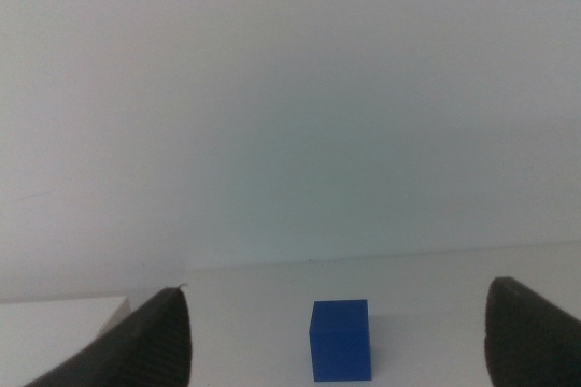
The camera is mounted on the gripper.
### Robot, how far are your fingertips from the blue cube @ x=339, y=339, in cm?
Roughly 30.7 cm

